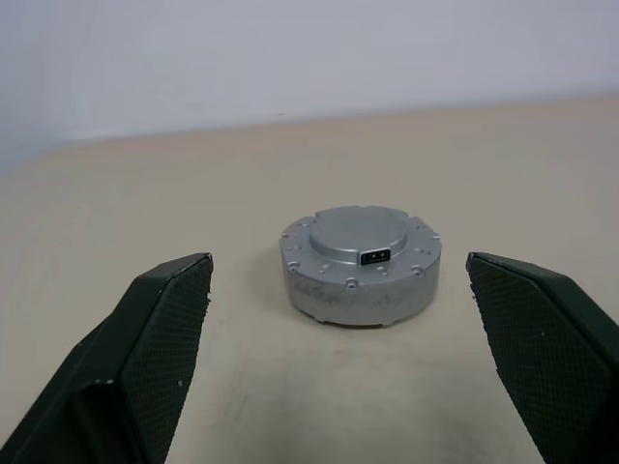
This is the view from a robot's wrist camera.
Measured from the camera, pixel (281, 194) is 14 in away.
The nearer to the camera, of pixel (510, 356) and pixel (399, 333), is pixel (510, 356).
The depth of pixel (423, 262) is 8 in.
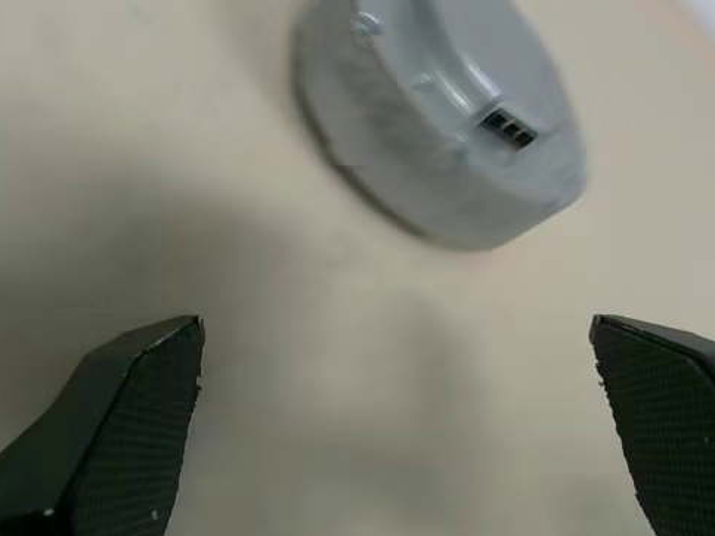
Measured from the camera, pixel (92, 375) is 3 in away.
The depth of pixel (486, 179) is 5 in.
